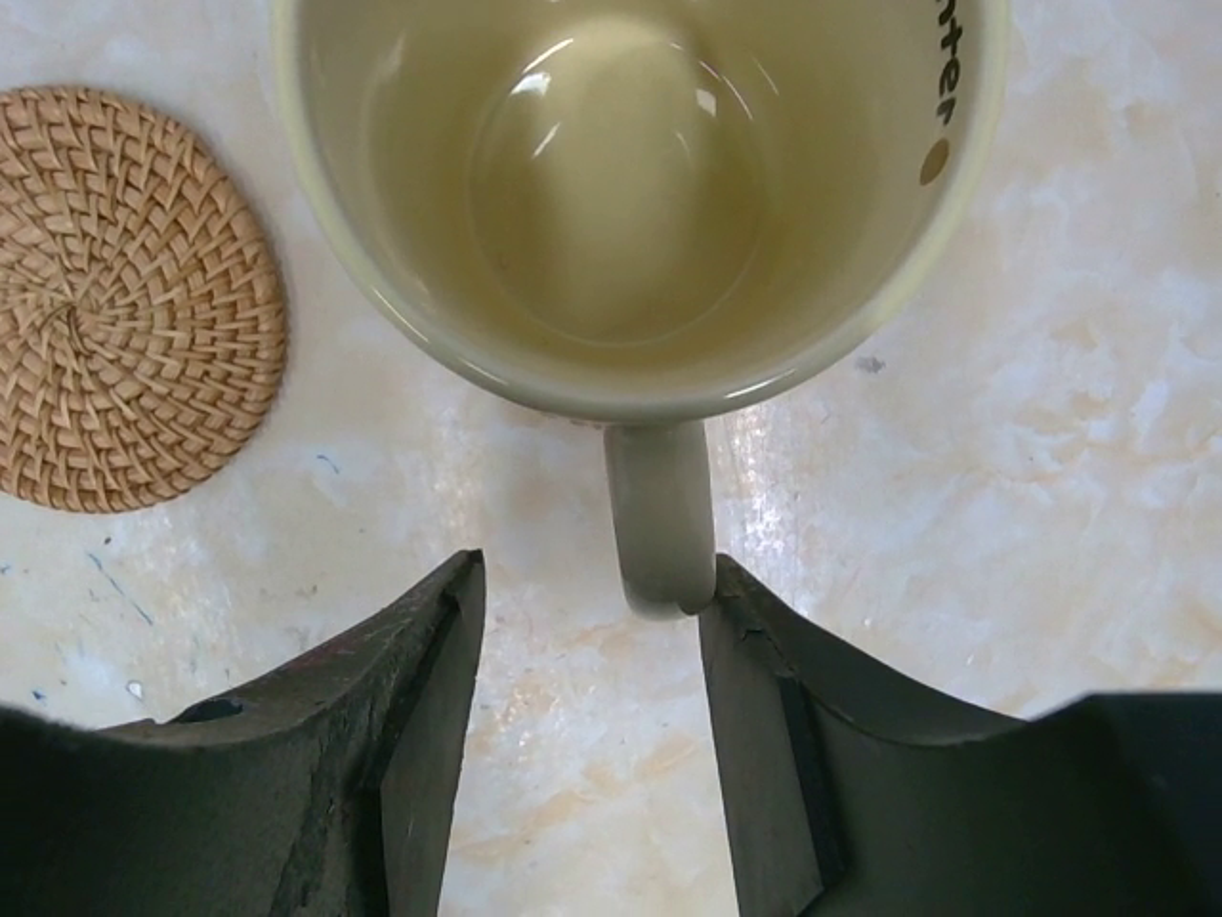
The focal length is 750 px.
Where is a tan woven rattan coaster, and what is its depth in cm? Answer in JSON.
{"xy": [142, 306], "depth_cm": 17.6}
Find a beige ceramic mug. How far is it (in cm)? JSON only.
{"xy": [638, 211], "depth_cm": 16.4}
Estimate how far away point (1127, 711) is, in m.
0.04
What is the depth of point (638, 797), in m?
0.21
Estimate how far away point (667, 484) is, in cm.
12.2
